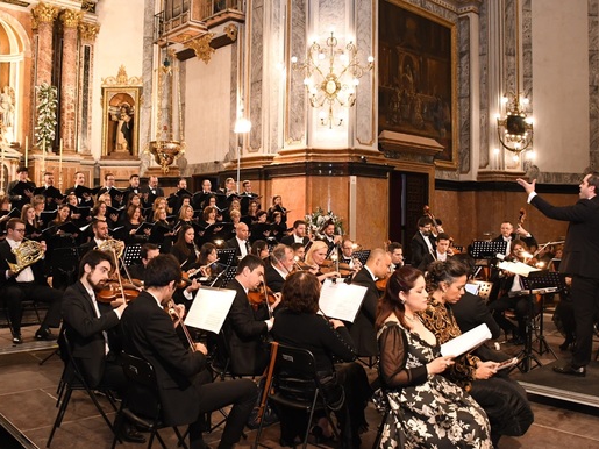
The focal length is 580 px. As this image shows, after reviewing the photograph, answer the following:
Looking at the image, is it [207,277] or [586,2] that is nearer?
[207,277]

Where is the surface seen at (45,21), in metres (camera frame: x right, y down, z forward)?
(-7.59, -6.07, 17.43)

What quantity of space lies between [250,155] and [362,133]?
2.86m

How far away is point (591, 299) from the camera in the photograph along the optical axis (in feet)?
18.9

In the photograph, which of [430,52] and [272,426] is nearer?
[272,426]

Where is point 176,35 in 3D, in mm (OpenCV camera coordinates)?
(-3592, -5504, 16990)

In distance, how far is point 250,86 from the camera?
14656mm

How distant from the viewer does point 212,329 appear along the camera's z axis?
4.42 meters

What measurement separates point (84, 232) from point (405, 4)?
10.7 m

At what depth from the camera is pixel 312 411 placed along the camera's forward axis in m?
4.03

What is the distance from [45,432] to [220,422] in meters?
1.41

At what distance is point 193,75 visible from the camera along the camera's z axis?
17587mm

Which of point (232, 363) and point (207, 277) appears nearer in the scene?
point (232, 363)

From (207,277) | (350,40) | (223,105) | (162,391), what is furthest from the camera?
(223,105)

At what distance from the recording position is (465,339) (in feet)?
11.8

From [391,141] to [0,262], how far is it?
9.68 m

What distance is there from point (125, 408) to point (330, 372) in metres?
1.49

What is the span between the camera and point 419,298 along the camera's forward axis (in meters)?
3.71

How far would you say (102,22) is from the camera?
1910 centimetres

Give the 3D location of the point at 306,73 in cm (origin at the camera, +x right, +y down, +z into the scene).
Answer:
(16, -345, 1340)

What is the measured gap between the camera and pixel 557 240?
59.0 ft

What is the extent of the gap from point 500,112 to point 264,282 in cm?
1460

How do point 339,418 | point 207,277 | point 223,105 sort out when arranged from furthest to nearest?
point 223,105 → point 207,277 → point 339,418
